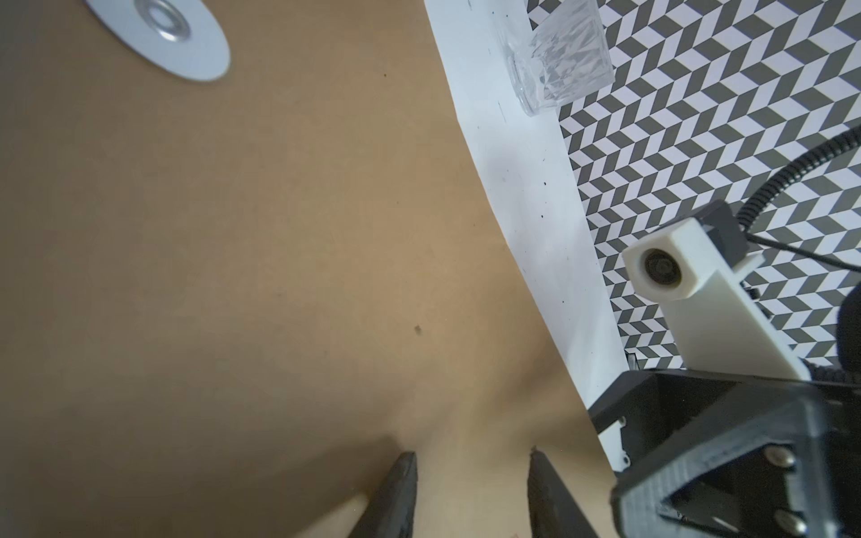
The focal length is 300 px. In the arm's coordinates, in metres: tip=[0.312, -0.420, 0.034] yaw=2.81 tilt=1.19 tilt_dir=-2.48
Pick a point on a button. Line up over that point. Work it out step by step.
Button: at (163, 29)
Spot straight below the gripper: (424, 458)
Error right in the image ≈ -0.094 m
Error up in the image ≈ 0.092 m
Image right, in the arm's axes = (cos(yaw), sin(yaw)) = (cos(2.81), sin(2.81)) = (-0.946, 0.326)
Image up, in the arm's axes = (-sin(yaw), cos(yaw)) = (-0.326, -0.946)
Move = error right · image right + error up · image up = -0.094 · (-0.946, 0.326) + 0.092 · (-0.326, -0.946) = (0.059, -0.118) m
Target = tip + move = (0.312, -0.420) + (0.059, -0.118) = (0.371, -0.538) m
Length of the move = √(0.059² + (-0.118)²) = 0.132 m
Lined up before moving (within 0.02 m)? 0.132 ≥ 0.02, so no
